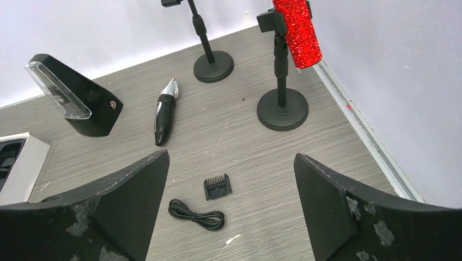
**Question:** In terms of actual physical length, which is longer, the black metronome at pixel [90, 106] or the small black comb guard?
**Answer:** black metronome

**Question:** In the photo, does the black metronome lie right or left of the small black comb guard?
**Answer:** left

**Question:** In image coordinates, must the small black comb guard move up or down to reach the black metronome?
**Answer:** up

